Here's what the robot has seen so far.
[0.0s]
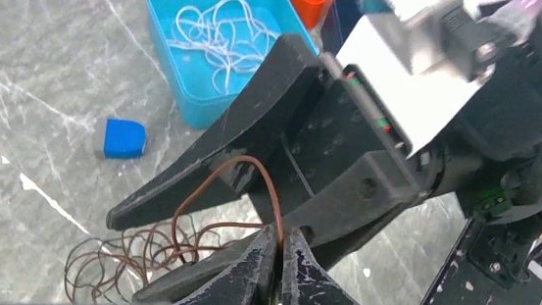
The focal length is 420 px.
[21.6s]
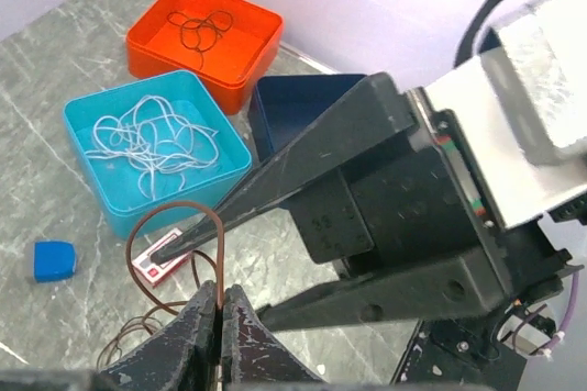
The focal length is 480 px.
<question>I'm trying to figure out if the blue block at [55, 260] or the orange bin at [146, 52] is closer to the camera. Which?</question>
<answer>blue block</answer>
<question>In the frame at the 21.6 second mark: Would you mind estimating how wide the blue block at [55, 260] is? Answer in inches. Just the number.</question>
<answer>1.8</answer>
